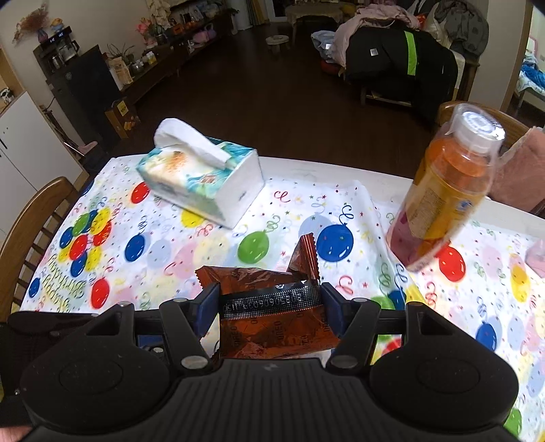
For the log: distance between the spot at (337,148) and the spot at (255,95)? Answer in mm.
916 millimeters
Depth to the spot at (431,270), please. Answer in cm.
25.2 centimeters
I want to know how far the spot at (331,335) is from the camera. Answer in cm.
12.3 centimeters
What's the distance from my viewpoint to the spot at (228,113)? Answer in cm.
174.5 centimeters
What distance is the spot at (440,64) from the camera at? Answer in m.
0.995 meters
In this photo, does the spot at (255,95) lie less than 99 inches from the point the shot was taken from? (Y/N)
Y
